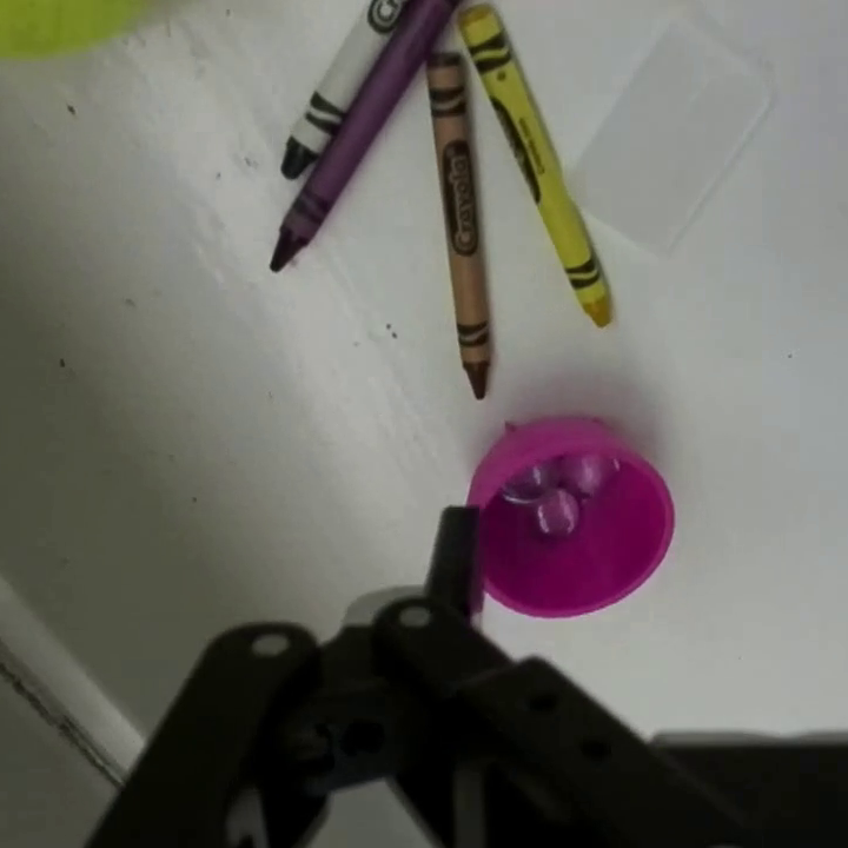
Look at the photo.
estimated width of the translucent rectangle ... 3.6 cm
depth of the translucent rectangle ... 22.4 cm
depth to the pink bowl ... 25.8 cm
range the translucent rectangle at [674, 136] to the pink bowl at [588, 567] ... 12.4 cm
